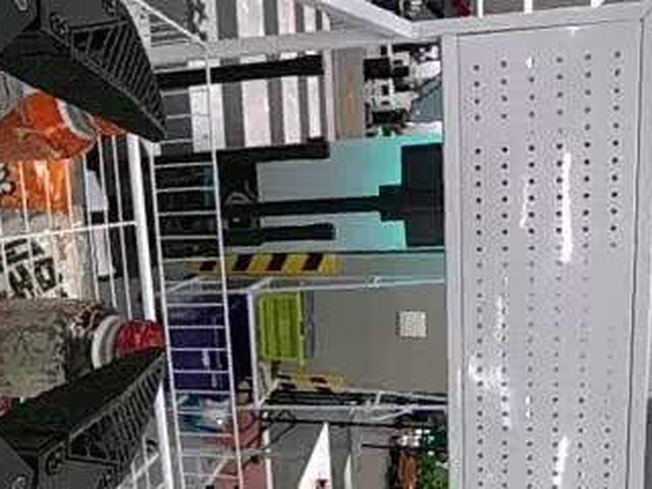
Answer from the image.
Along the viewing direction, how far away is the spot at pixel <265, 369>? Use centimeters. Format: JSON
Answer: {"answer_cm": 202.1}
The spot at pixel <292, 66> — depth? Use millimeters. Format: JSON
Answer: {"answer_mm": 1601}
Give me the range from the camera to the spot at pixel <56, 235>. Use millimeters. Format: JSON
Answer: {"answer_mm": 516}
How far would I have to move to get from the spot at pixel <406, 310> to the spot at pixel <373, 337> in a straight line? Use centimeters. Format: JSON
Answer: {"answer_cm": 21.4}
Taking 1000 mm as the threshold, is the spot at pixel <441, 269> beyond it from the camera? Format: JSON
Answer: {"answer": true}
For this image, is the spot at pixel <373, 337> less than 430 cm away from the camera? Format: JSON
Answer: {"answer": true}
